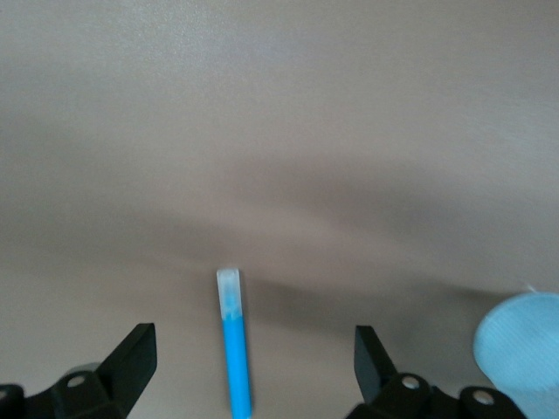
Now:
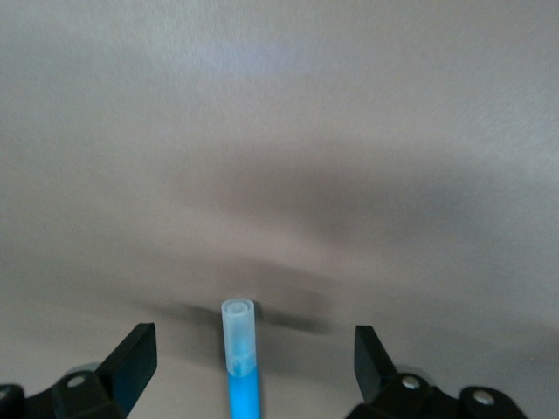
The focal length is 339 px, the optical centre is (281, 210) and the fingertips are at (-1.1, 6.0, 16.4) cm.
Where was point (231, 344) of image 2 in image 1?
[224, 298]
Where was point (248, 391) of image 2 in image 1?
[237, 331]
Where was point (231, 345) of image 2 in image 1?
[224, 299]
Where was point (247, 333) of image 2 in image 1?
[235, 291]
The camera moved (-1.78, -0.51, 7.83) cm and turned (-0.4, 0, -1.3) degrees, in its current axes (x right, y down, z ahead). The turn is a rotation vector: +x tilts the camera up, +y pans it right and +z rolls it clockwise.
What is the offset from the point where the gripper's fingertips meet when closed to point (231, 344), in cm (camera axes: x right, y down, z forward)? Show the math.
Match in image 1: (224, 298)
Lens distortion: small
Without the rotation = (224, 298) rotated by (0.4, 0, 1.3) degrees = (222, 294)
Shift in y = 294 - 344 = -50 px
Pixels from centre = 294 - 210 = 84 px
Depth = (focal length * move down - pixels from centre * move ahead) / shift = (339 * (-0.51) - 84 * 7.83) / (-50) = (-172.89 - 657.72) / (-50) = -830.61 / (-50) = 16.6 cm
Right of the camera = (x - centre x) * depth / focal length = (231 - 281) * 16.6 / 339 = -2.4 cm
Down from the camera = (y - centre y) * depth / focal length = (344 - 210) * 16.6 / 339 = 6.6 cm
From the fingertips = (right, down, depth) - fingertips = (-2.4, 6.6, 16.6) - (-1.1, 6.0, 16.4) = (-1.3, 0.6, 0.2) cm
If I closed now, would that point be between the fingertips? yes
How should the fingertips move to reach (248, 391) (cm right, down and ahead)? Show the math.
Match in image 1: (237, 331)
Lens distortion: small
Without the rotation = (237, 331) rotated by (0.4, 0, 1.3) degrees = (234, 327)
Shift in y = 327 - 391 = -64 px
Pixels from centre = 327 - 210 = 117 px
Depth = (focal length * move down - pixels from centre * move ahead) / shift = (339 * (-0.51) - 117 * 7.83) / (-64) = (-172.89 - 916.11) / (-64) = -1089 / (-64) = 17.0 cm
Right of the camera = (x - centre x) * depth / focal length = (248 - 281) * 17.0 / 339 = -1.7 cm
Down from the camera = (y - centre y) * depth / focal length = (391 - 210) * 17.0 / 339 = 9.1 cm
From the fingertips = (right, down, depth) - fingertips = (-1.7, 9.1, 17.0) - (-1.1, 6.0, 16.4) = (-0.6, 3.1, 0.6) cm
If I closed now, would that point be between the fingertips? no
